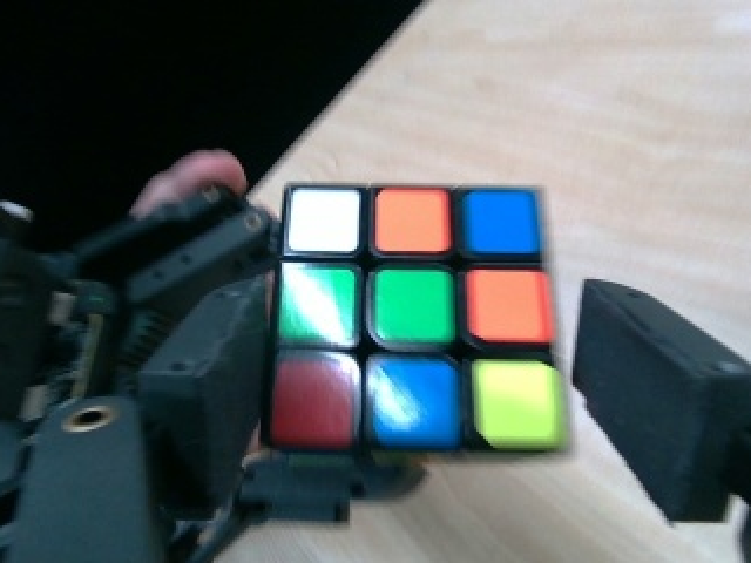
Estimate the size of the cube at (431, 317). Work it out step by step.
Physical span ~ 4.7 cm
Edges: (273, 317), (552, 317)
Span in the image = 552 - 273 = 279 px
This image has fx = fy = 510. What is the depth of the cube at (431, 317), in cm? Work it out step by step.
Depth = focal length * physical span / span in the image = 510 * 4.7 / 279 = 8.6 cm
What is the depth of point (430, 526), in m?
0.21
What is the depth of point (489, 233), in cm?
9.2
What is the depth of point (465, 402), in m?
0.08
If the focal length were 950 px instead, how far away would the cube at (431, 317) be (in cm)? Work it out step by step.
Depth = focal length * physical span / span in the image = 950 * 4.7 / 279 = 16.0 cm
